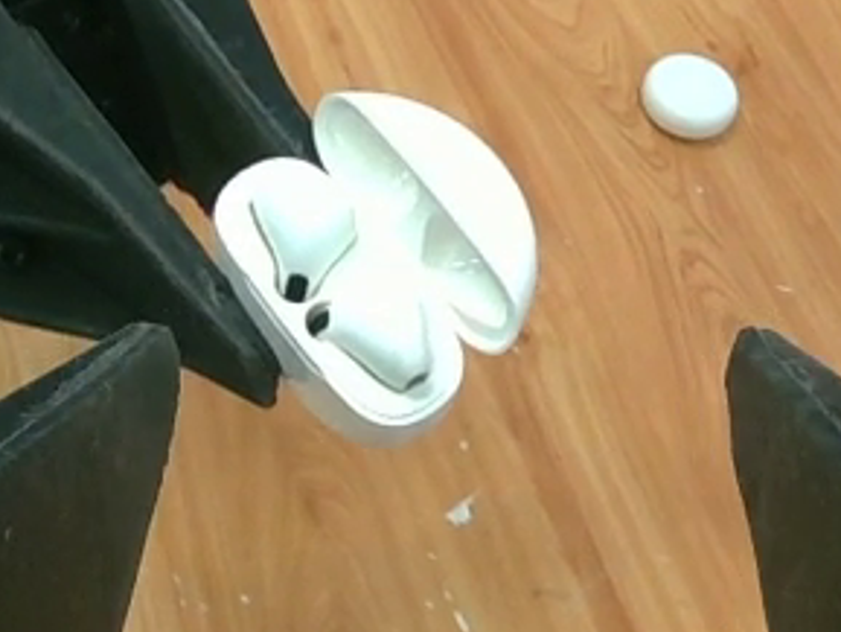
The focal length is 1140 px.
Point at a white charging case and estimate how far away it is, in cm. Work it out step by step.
Position in the image: (443, 216)
Endpoints: (277, 349), (497, 158)
Size in pixels = sqrt((497 - 277)^2 + (349 - 158)^2) = 291 px
Actual size: about 4.4 cm
Depth = focal length * actual size / size in pixels = 1140 * 4.4 / 291 = 17.2 cm
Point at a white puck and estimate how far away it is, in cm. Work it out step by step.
Position in the image: (691, 97)
Endpoints: (641, 96), (737, 96)
Size in pixels = 737 - 641 = 96 px
Actual size: about 4.9 cm
Depth = focal length * actual size / size in pixels = 1140 * 4.9 / 96 = 58.2 cm
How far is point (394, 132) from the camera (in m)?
0.17
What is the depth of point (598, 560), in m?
0.44
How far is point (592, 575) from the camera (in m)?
0.43
